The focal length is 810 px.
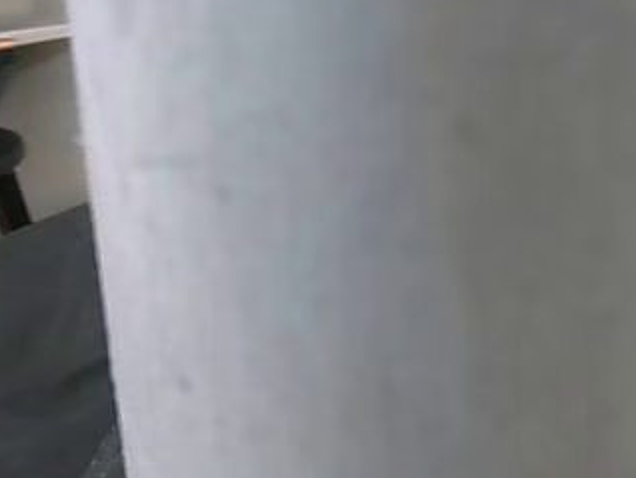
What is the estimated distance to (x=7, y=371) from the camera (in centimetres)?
36.9

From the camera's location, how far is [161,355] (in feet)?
0.178

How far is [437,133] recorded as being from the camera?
4.4 cm

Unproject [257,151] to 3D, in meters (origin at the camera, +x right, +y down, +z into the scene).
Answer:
(-0.003, -0.005, 0.046)

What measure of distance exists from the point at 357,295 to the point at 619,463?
0.81 inches

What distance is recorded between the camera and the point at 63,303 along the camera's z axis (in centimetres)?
43.3

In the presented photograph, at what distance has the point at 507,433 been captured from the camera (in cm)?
4.9

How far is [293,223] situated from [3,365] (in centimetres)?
36.5

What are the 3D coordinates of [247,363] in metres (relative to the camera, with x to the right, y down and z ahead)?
(-0.004, 0.008, 0.050)

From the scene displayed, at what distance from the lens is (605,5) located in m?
0.043

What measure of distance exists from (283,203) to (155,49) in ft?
0.039

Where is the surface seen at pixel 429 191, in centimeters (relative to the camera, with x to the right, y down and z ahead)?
(0.6, -0.3, 4.5)

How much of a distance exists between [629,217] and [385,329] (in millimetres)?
15

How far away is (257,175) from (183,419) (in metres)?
0.019

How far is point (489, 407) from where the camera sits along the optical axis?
48 millimetres

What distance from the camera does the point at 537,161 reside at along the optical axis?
4.4 centimetres

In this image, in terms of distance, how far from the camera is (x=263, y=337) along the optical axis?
49 mm
